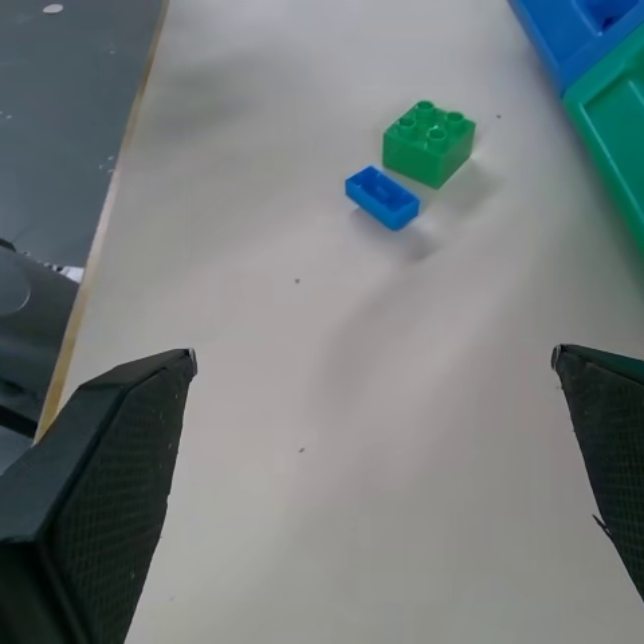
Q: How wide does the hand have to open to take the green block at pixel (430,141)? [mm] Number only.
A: 40
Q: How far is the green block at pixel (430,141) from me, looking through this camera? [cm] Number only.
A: 24
